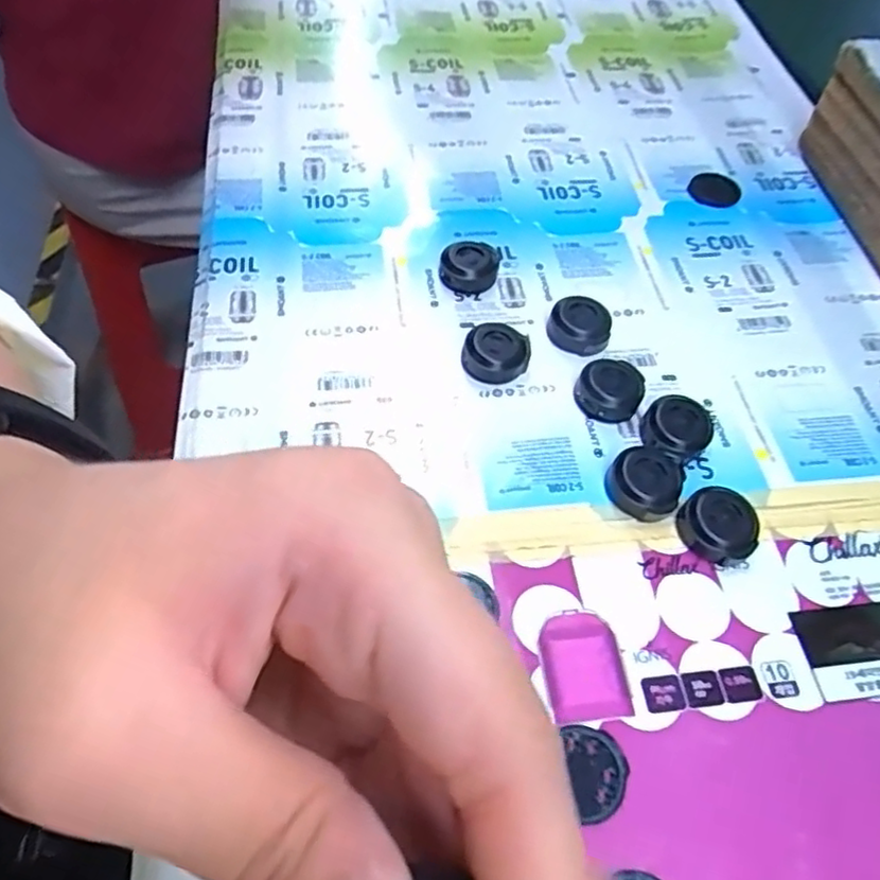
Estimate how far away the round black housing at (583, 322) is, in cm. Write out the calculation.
Edges: (546, 325), (611, 325)
True span ~ 3.2 cm
Span in the image = 611 - 546 = 65 px
Focal length ~ 690 px
Distance = focal length * true span / span in the image = 690 * 3.2 / 65 = 34.0 cm
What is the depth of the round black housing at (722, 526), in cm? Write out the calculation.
Edges: (675, 526), (759, 526)
True span ~ 3.4 cm
Span in the image = 759 - 675 = 84 px
Distance = focal length * true span / span in the image = 690 * 3.4 / 84 = 27.9 cm
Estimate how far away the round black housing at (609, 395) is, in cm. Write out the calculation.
Edges: (573, 391), (645, 391)
True span ~ 3.2 cm
Span in the image = 645 - 573 = 72 px
Distance = focal length * true span / span in the image = 690 * 3.2 / 72 = 30.7 cm
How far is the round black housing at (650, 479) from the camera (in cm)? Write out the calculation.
Edges: (604, 479), (685, 479)
True span ~ 3.3 cm
Span in the image = 685 - 604 = 81 px
Distance = focal length * true span / span in the image = 690 * 3.3 / 81 = 28.1 cm
